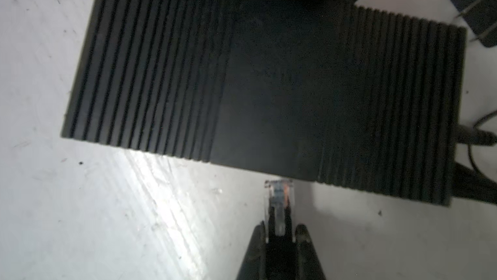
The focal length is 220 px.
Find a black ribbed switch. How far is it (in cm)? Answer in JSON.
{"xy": [266, 76], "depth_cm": 8.3}
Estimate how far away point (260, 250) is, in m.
0.077
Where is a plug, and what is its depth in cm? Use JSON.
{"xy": [278, 199], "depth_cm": 8.9}
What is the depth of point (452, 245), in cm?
10.7
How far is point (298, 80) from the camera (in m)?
0.083
